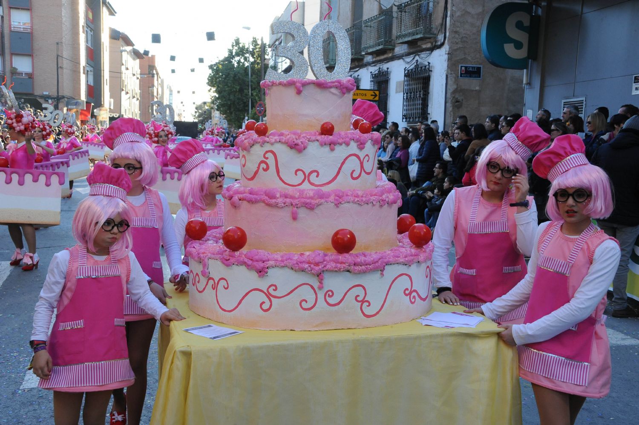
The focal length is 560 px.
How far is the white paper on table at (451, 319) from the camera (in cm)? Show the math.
Endpoints: (419, 319), (483, 319)
True size ≈ 36.4 cm
Apparent size = 483 − 419 = 64 px
Depth = focal length × true size ÷ apparent size = 560 × 36.4 ÷ 64 = 318.5 cm
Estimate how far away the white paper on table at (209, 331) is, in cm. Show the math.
Endpoints: (183, 329), (242, 332)
True size ≈ 30.5 cm
Apparent size = √((242 − 183)² + (332 − 329)²) = 59 px
Depth = focal length × true size ÷ apparent size = 560 × 30.5 ÷ 59 = 289.5 cm
